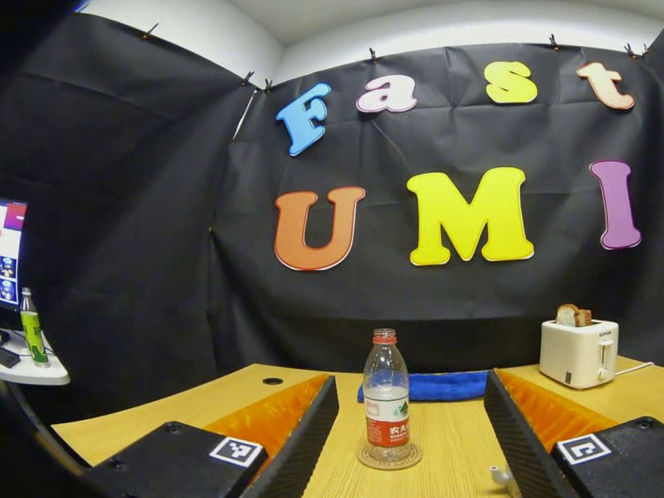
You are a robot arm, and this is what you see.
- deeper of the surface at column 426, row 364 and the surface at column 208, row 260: surface at column 208, row 260
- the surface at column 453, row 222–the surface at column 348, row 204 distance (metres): 0.30
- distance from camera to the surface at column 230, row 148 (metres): 1.16
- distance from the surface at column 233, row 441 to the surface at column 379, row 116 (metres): 1.05
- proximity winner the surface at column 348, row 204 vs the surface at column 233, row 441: surface at column 233, row 441
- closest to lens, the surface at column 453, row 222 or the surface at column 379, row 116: surface at column 453, row 222
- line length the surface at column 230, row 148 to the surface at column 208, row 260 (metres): 0.53
